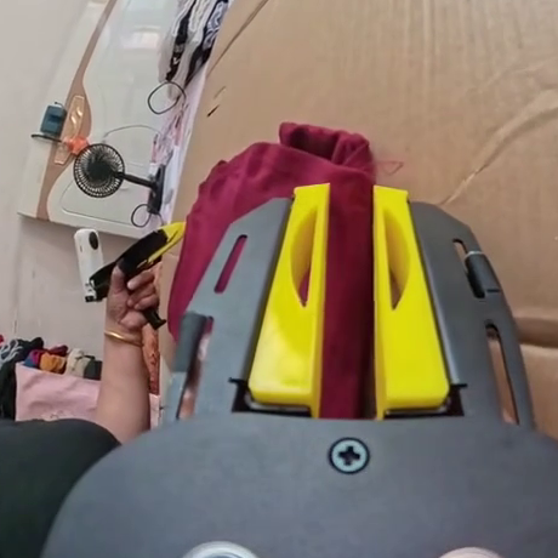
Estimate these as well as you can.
Operator: Quick one: depth of pixel (x=68, y=192)? (Unit: meters) Leave out the unit.
Robot: 1.82
Operator: Quick one: depth of pixel (x=212, y=7)? (Unit: meters) Leave out the unit.
Robot: 1.30
Operator: Quick one: depth of pixel (x=235, y=92)? (Unit: meters) Leave out the unit.
Robot: 0.76
Operator: Quick one: depth of pixel (x=66, y=277)? (Unit: meters) Leave out the unit.
Robot: 2.00
